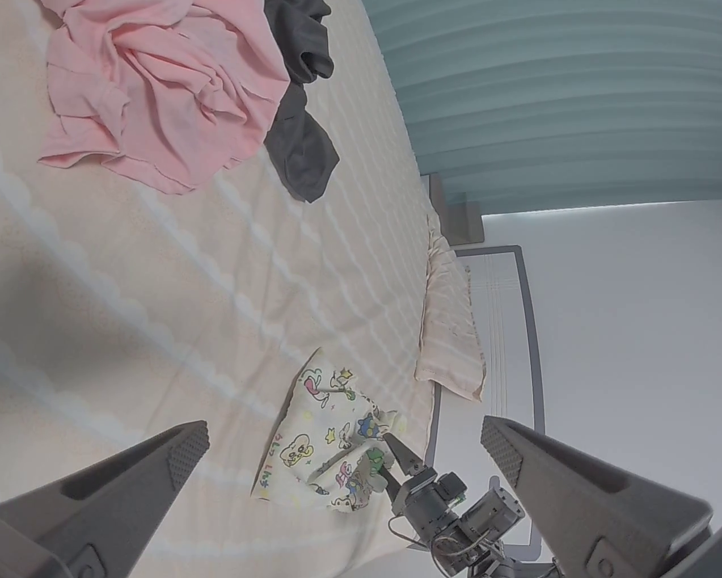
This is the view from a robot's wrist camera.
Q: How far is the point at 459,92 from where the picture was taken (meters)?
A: about 1.22 m
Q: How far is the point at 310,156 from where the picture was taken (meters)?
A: about 0.38 m
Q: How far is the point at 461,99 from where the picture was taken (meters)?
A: about 1.24 m
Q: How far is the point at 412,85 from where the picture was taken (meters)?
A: about 1.23 m
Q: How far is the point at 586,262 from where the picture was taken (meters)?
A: about 1.34 m
